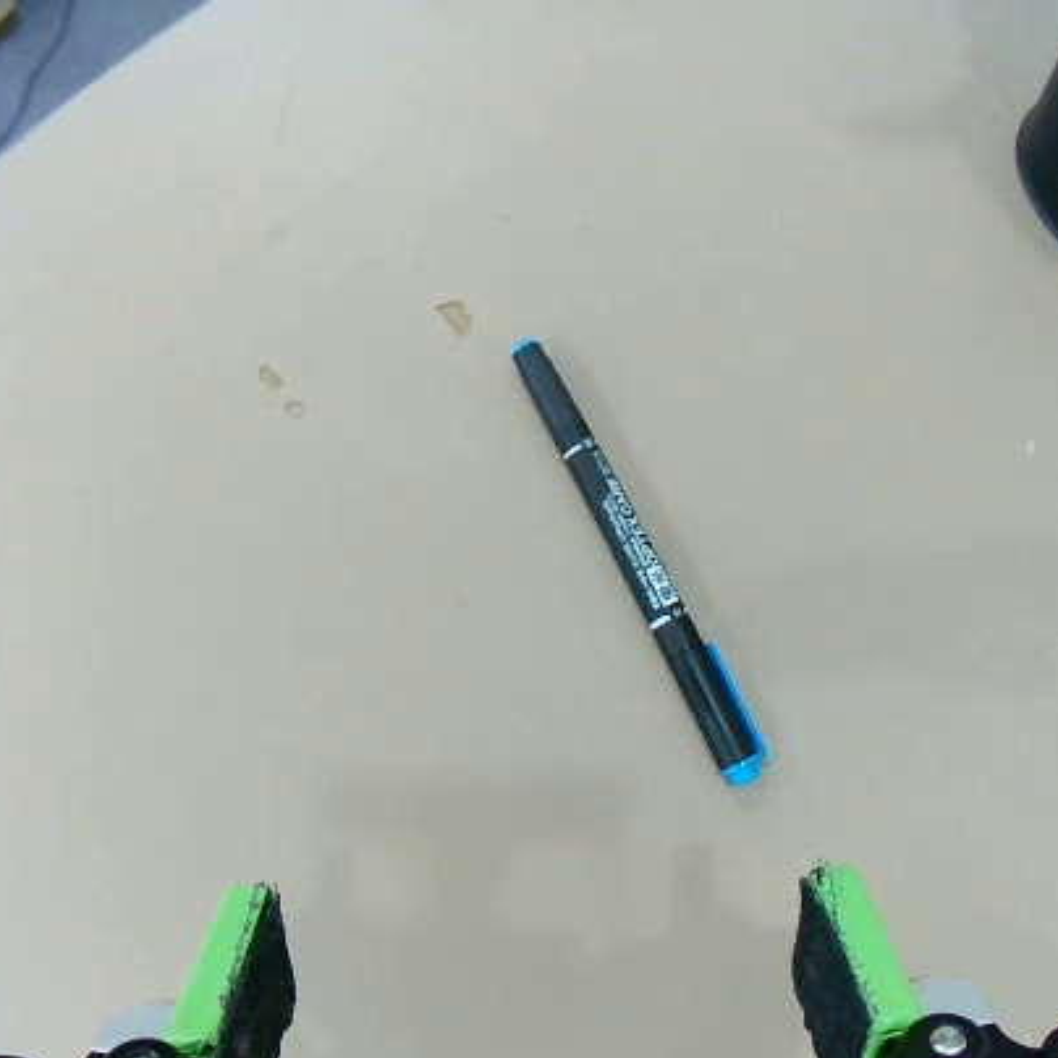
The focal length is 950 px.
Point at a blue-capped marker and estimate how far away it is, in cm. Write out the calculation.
Position in the image: (637, 559)
Edges: (532, 341), (753, 780)
Apparent size = √((753 - 532)² + (780 - 341)²) = 491 px
Actual size ≈ 13.2 cm
Depth = focal length · actual size / apparent size = 950 · 13.2 / 491 = 25.5 cm
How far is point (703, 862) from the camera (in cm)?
23.9
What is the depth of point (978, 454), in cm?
23.9
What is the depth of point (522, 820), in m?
0.25
